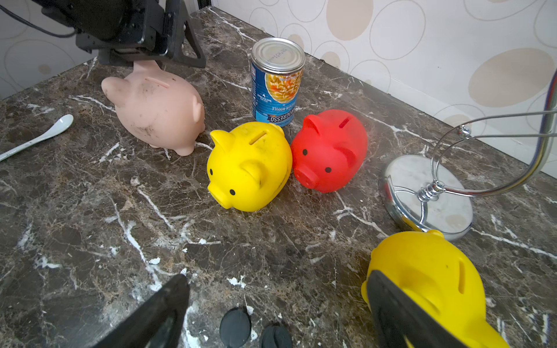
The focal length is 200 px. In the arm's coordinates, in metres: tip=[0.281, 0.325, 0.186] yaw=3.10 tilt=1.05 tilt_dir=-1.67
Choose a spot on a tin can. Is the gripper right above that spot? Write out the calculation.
Tin can: pixel (277, 56)
Where the gripper would land: (264, 300)
Gap right in the picture ≈ 0.001 m
Gap up in the picture ≈ 0.294 m
Picture right, in the arm's axes = (cos(yaw), sin(yaw)) = (cos(3.10), sin(3.10)) = (-0.999, 0.042)
Picture up, in the arm's axes = (-sin(yaw), cos(yaw)) = (-0.042, -0.999)
Move = gap right × picture right + gap up × picture up = 0.001 × (-0.999, 0.042) + 0.294 × (-0.042, -0.999) = (-0.013, -0.294) m
Target = tip + move = (0.281, 0.325) + (-0.013, -0.294) = (0.268, 0.031) m
Length of the move = √((-0.013)² + (-0.294)²) = 0.294 m
Lined up (within 0.02 m)? 0.294 ≥ 0.02, so no
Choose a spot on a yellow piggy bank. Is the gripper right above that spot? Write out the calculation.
Yellow piggy bank: pixel (250, 158)
Where the gripper would land: (264, 300)
Gap right in the picture ≈ -0.026 m
Gap up in the picture ≈ 0.122 m
Picture right, in the arm's axes = (cos(yaw), sin(yaw)) = (cos(3.10), sin(3.10)) = (-0.999, 0.042)
Picture up, in the arm's axes = (-sin(yaw), cos(yaw)) = (-0.042, -0.999)
Move = gap right × picture right + gap up × picture up = -0.026 × (-0.999, 0.042) + 0.122 × (-0.042, -0.999) = (0.021, -0.123) m
Target = tip + move = (0.281, 0.325) + (0.021, -0.123) = (0.302, 0.202) m
Length of the move = √(0.021² + (-0.123)²) = 0.125 m
Lined up (within 0.02 m)? 0.125 ≥ 0.02, so no
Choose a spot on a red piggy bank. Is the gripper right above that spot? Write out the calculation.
Red piggy bank: pixel (329, 144)
Where the gripper would land: (264, 300)
Gap right in the picture ≈ 0.069 m
Gap up in the picture ≈ 0.151 m
Picture right, in the arm's axes = (cos(yaw), sin(yaw)) = (cos(3.10), sin(3.10)) = (-0.999, 0.042)
Picture up, in the arm's axes = (-sin(yaw), cos(yaw)) = (-0.042, -0.999)
Move = gap right × picture right + gap up × picture up = 0.069 × (-0.999, 0.042) + 0.151 × (-0.042, -0.999) = (-0.075, -0.148) m
Target = tip + move = (0.281, 0.325) + (-0.075, -0.148) = (0.206, 0.177) m
Length of the move = √((-0.075)² + (-0.148)²) = 0.166 m
Lined up (within 0.02 m)? 0.166 ≥ 0.02, so no
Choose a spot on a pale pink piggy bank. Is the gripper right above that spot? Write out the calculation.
Pale pink piggy bank: pixel (157, 102)
Where the gripper would land: (264, 300)
Gap right in the picture ≈ -0.151 m
Gap up in the picture ≈ 0.197 m
Picture right, in the arm's axes = (cos(yaw), sin(yaw)) = (cos(3.10), sin(3.10)) = (-0.999, 0.042)
Picture up, in the arm's axes = (-sin(yaw), cos(yaw)) = (-0.042, -0.999)
Move = gap right × picture right + gap up × picture up = -0.151 × (-0.999, 0.042) + 0.197 × (-0.042, -0.999) = (0.143, -0.203) m
Target = tip + move = (0.281, 0.325) + (0.143, -0.203) = (0.424, 0.122) m
Length of the move = √(0.143² + (-0.203)²) = 0.248 m
Lined up (within 0.02 m)? 0.248 ≥ 0.02, so no
